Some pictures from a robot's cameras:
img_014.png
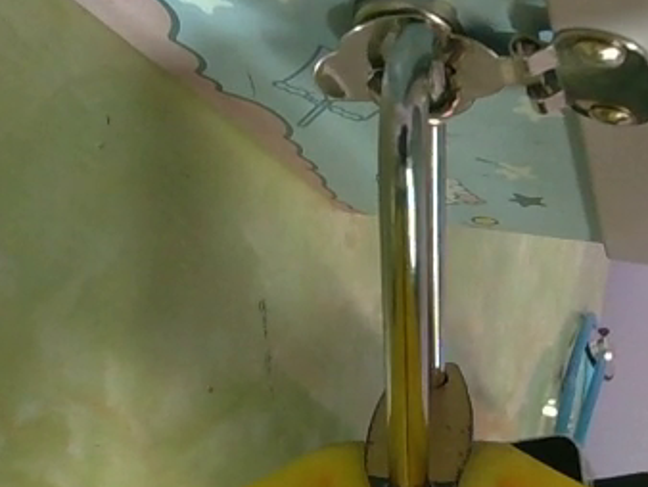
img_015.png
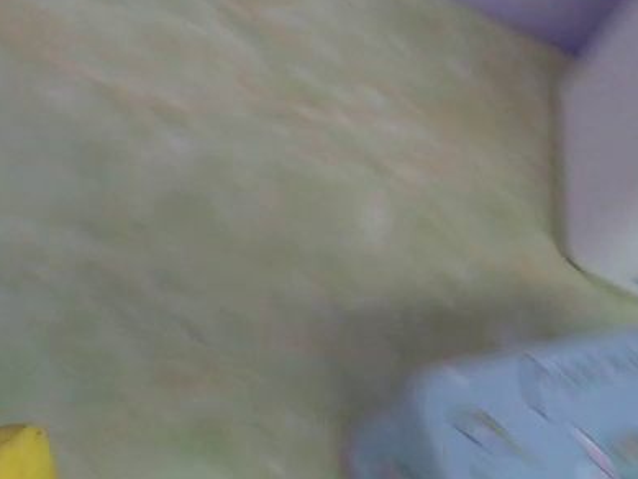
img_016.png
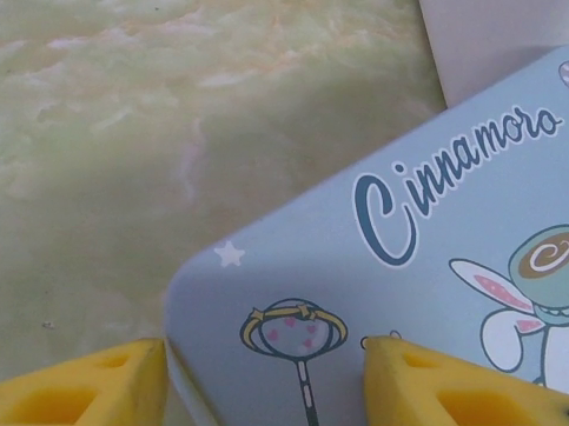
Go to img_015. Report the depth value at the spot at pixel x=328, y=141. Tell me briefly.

That's 15.0 in.

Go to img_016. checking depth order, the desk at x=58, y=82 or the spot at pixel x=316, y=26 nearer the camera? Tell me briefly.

Should be the desk at x=58, y=82.

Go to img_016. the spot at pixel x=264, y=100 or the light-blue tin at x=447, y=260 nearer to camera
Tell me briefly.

Looks like the light-blue tin at x=447, y=260.

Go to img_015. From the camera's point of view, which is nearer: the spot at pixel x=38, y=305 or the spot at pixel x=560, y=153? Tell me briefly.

The spot at pixel x=38, y=305 is nearer the lens.

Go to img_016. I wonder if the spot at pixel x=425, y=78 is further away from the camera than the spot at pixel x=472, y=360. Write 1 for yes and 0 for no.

1

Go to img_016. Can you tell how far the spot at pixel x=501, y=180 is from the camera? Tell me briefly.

Around 5.0 in.

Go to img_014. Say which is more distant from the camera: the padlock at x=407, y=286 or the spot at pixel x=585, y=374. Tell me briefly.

The spot at pixel x=585, y=374 is farther.

